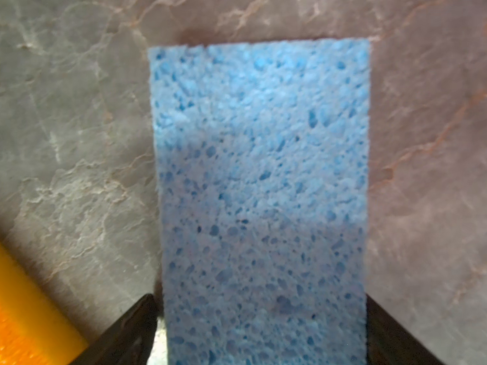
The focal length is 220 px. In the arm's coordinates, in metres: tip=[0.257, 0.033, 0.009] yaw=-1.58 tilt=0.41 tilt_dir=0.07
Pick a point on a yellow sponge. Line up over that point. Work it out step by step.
Yellow sponge: pixel (10, 338)
Spot straight below the gripper: (252, 305)
Offset right in the picture ≈ -0.092 m
Offset up in the picture ≈ -0.003 m
Picture right, in the arm's axes = (cos(yaw), sin(yaw)) = (cos(-1.58), sin(-1.58)) = (-0.009, -1.000)
Picture up, in the arm's axes = (-sin(yaw), cos(yaw)) = (1.000, -0.009)
Move = offset right × picture right + offset up × picture up = -0.092 × (-0.009, -1.000) + (-0.003) × (1.000, -0.009) = (-0.002, 0.092) m
New position = tip + move = (0.257, 0.033) + (-0.002, 0.092) = (0.255, 0.125) m
Length of the move = √((-0.002)² + 0.092²) = 0.092 m
Lined up before moving (within 0.02 m)? 0.092 ≥ 0.02, so no
